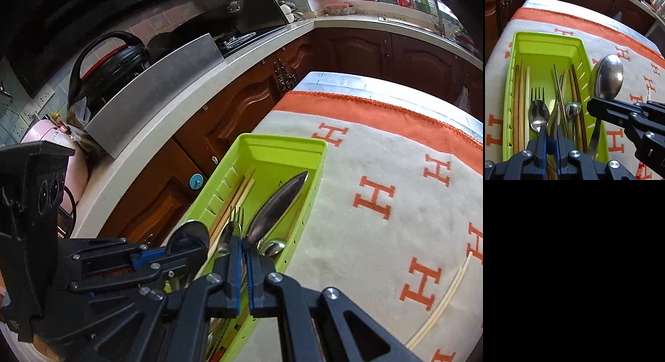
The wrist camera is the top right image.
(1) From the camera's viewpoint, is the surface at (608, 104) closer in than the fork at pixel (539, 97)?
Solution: yes
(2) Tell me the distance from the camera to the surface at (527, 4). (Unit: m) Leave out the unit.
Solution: 0.320
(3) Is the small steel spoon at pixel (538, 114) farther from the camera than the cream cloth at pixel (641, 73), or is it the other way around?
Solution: cream cloth
